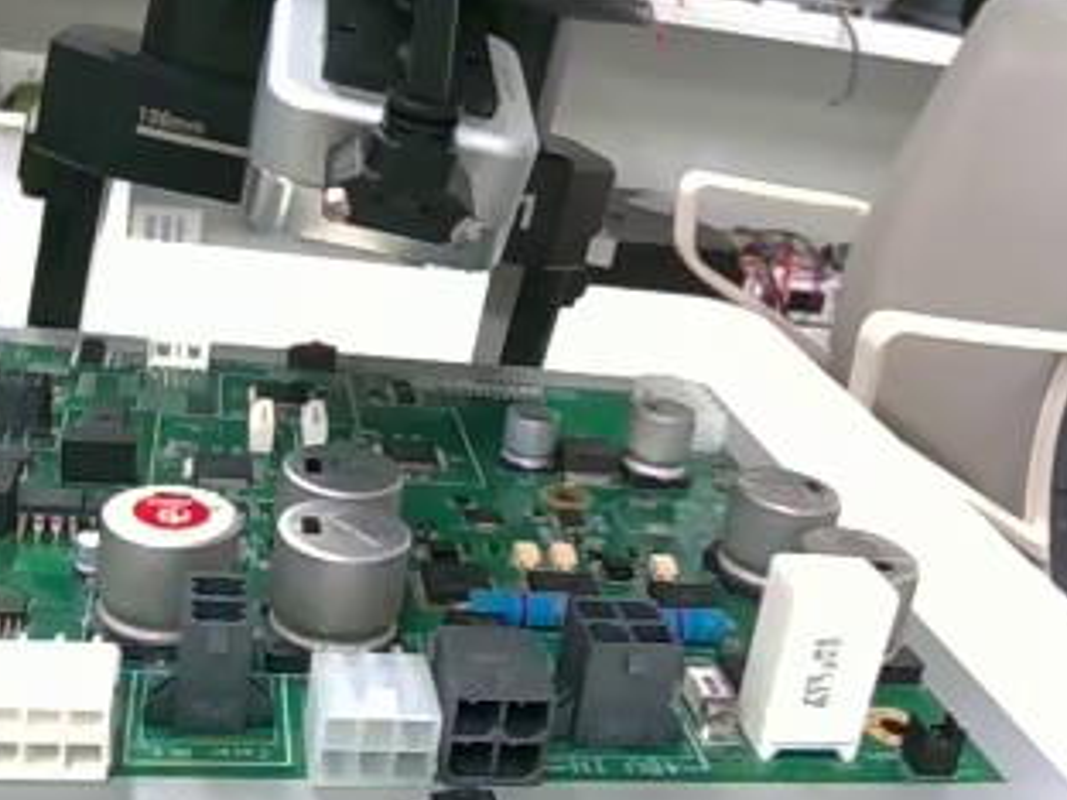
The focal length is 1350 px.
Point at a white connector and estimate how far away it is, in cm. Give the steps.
Pixel: (357, 716)
Opposite edges: (309, 717), (439, 717)
Apparent size = 439 - 309 = 130 px
Physical size ≈ 1.5 cm
Depth = focal length × physical size / apparent size = 1350 × 1.5 / 130 = 15.6 cm
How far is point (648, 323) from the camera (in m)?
0.929
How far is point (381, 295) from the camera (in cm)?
87.5
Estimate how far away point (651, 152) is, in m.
3.029
